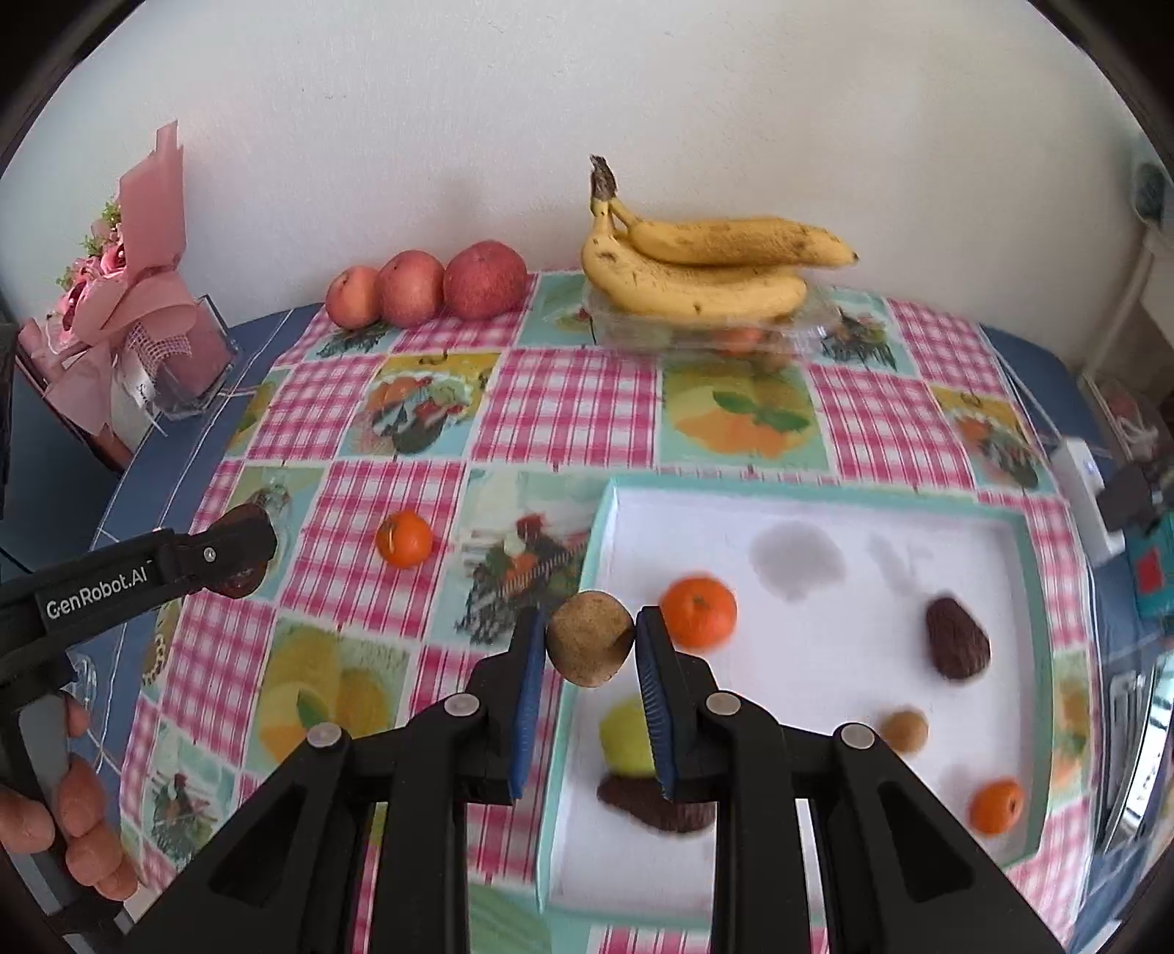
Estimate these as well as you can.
Using the small tan round fruit @ <593, 630> as the baseline, is the white tray @ <825, 647> farther from the camera or closer to it?
A. farther
B. closer
A
Does the small tan round fruit @ <593, 630> appear to the left or to the right of the white tray @ <825, 647> in the frame?
A. left
B. right
A
For grasp planning: is the width of the small tan round fruit @ <593, 630> less than 1.3 cm?
A. No
B. Yes
A
If the small tan round fruit @ <593, 630> were picked up and set down at the dark date-like fruit @ <960, 647>, which way would it have moved across the image: left or right?
A. right
B. left
A
Compared with the small tan round fruit @ <593, 630>, is the dark date-like fruit @ <960, 647> farther from the camera or closer to it?
A. farther
B. closer
A
